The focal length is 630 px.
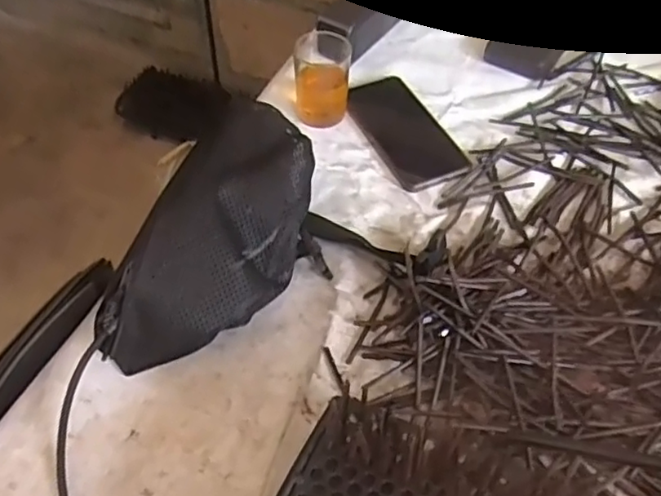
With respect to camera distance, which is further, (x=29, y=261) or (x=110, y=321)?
(x=29, y=261)

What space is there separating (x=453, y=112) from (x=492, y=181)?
0.11 m

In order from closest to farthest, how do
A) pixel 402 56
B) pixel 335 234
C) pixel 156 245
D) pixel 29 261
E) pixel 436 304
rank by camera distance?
pixel 156 245
pixel 436 304
pixel 335 234
pixel 402 56
pixel 29 261

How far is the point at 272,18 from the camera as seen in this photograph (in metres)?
1.41

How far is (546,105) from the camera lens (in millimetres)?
700

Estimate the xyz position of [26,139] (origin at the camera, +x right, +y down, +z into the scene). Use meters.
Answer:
(-0.756, -0.271, 1.558)

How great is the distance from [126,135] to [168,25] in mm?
321

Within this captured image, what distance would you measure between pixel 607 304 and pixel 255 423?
0.999 feet

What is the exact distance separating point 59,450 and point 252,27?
1216 millimetres

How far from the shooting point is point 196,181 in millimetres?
477

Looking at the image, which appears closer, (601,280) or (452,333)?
(452,333)

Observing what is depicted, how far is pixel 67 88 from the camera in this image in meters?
1.60

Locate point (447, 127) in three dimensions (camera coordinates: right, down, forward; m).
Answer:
(0.126, -0.129, 0.673)

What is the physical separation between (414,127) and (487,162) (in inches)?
3.61

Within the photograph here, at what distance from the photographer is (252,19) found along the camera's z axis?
144.2 centimetres

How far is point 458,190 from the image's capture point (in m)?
0.61

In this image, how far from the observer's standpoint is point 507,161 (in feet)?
2.09

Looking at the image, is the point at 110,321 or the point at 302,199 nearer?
the point at 110,321

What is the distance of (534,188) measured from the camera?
61.6 cm

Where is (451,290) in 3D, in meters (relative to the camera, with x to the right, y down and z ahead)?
(0.099, 0.035, 0.514)

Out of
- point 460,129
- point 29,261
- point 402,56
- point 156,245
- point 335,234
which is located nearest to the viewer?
point 156,245

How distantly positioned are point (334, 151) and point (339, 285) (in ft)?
0.58

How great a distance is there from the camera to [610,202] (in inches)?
23.88
